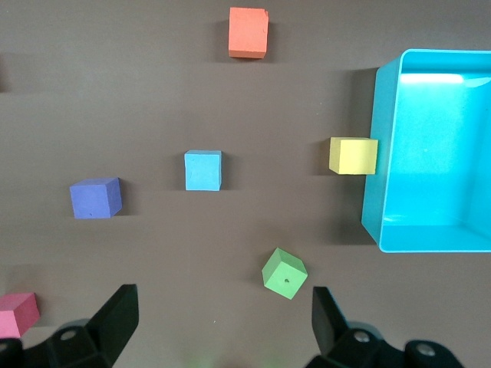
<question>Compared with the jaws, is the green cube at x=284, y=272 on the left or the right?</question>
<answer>Right</answer>
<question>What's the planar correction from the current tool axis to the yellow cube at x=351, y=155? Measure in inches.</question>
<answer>Right: 7.5 inches, then up: 2.8 inches</answer>
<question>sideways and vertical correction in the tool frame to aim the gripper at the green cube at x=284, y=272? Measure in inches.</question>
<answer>Right: 3.2 inches, then down: 5.7 inches</answer>
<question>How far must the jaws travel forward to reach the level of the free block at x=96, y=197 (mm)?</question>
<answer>349 millimetres</answer>
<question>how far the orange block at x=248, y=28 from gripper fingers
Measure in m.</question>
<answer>0.418 metres</answer>
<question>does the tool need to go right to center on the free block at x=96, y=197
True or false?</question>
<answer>False</answer>
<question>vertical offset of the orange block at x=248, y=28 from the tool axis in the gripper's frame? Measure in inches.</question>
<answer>Up: 10.4 inches</answer>
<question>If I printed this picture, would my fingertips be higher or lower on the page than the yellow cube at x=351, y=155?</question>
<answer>Lower</answer>
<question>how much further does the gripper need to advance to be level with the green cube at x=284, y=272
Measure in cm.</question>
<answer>37.0 centimetres</answer>
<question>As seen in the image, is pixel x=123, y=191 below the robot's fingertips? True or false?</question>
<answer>False</answer>
